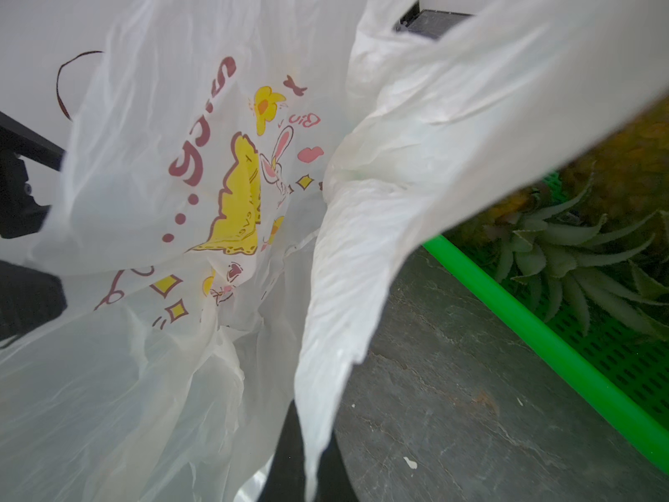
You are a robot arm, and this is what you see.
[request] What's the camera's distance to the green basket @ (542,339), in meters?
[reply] I'd say 0.187 meters.
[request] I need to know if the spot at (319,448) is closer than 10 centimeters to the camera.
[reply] Yes
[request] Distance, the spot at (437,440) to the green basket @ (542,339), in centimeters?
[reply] 13.4 centimeters
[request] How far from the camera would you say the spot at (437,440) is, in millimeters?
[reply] 260 millimeters from the camera.
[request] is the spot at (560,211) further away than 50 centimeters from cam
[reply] No
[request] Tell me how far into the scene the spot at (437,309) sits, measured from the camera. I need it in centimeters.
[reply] Its depth is about 31.0 centimeters.
